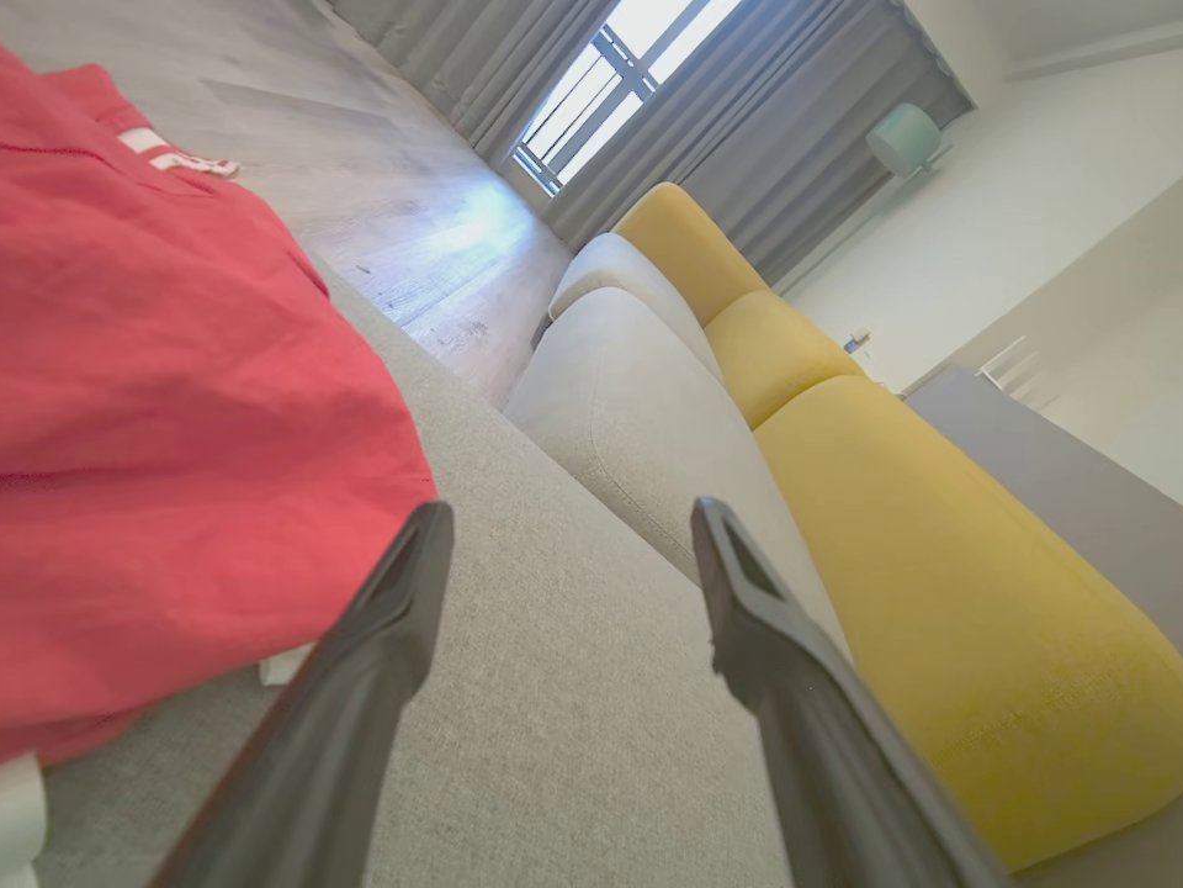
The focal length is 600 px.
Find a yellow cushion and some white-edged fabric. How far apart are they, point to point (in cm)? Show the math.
Yellow cushion: pixel (1036, 688), depth ≈ 70.9 cm
White-edged fabric: pixel (609, 263), depth ≈ 184.6 cm
Offset across the image ≈ 100.3 cm
Depth offset = 184.6 - 70.9 = 113.7 cm
Straight-line distance = sqrt(offset across the image^2 + depth offset^2) = sqrt(100.3^2 + 113.7^2) = 151.6 cm
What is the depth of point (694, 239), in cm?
266.7
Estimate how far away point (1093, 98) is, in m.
2.21
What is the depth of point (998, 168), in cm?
241.2
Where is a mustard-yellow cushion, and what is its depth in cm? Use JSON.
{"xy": [663, 226], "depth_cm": 267.0}
